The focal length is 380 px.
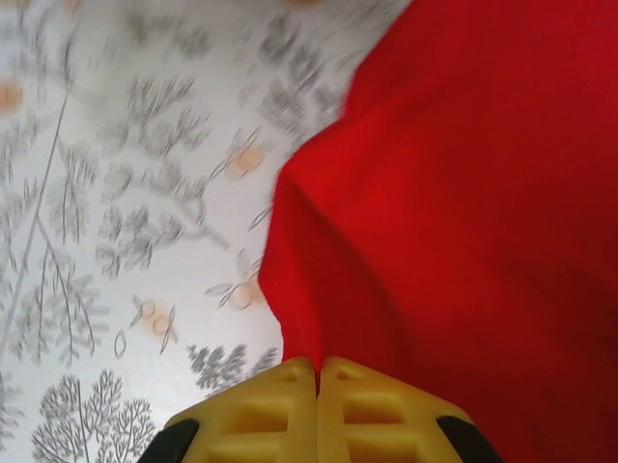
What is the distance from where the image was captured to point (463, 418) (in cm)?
6.3

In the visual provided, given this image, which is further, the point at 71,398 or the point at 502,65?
the point at 502,65

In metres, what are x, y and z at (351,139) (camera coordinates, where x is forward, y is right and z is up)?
(0.157, 0.017, 0.038)

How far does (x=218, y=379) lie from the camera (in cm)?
14.1

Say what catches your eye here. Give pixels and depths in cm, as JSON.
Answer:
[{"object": "red t-shirt", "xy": [464, 212], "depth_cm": 14.8}]

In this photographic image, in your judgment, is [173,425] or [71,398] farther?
[71,398]

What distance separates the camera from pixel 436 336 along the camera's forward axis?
136 millimetres

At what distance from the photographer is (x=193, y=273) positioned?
0.506 ft

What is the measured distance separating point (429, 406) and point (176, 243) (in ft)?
0.407

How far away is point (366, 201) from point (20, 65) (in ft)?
0.637

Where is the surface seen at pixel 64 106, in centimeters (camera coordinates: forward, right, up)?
(18.5, -12.3, 6.2)

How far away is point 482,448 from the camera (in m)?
0.055

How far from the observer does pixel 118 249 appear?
0.160m

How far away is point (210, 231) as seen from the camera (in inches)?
6.28

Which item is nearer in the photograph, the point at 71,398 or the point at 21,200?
the point at 71,398

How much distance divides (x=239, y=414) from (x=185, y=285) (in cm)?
9.3

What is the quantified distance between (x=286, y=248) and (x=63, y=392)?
0.102 meters

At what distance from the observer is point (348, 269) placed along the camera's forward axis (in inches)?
5.68
